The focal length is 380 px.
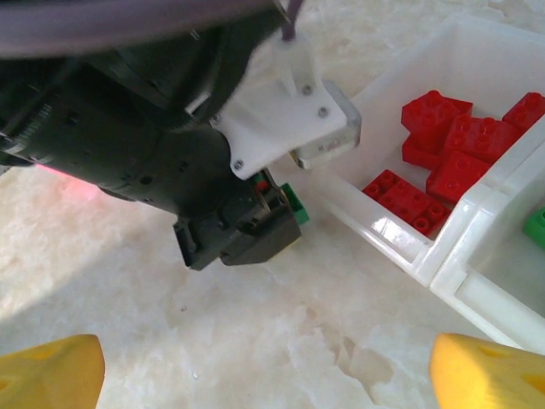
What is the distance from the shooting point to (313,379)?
0.261 meters

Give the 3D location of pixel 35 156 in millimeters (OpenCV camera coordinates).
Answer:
(-94, -19, 147)

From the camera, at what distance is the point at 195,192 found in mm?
207

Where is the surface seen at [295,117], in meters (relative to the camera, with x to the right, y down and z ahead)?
(0.012, -0.047, 0.205)

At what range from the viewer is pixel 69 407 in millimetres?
76

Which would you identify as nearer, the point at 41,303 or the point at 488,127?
the point at 488,127

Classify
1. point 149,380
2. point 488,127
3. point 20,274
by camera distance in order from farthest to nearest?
point 20,274
point 149,380
point 488,127

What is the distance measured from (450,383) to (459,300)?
0.508 feet

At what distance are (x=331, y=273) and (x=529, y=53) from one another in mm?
212

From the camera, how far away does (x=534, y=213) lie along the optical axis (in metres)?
0.257

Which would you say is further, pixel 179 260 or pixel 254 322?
pixel 179 260

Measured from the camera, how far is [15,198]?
0.487 meters

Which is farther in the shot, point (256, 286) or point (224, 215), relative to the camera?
point (256, 286)

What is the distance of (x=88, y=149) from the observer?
0.154 meters

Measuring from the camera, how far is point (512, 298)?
0.687 ft

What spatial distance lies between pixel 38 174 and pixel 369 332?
47.1cm

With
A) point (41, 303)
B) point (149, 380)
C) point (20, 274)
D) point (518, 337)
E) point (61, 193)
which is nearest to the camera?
point (518, 337)

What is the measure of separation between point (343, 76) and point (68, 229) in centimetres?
35.7

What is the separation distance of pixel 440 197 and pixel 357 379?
0.473ft

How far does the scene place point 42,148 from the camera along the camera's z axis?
0.144 meters

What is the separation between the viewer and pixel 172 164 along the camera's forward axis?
186mm

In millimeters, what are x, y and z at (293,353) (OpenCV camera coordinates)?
(15, 110, 275)

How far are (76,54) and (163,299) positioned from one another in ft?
0.806
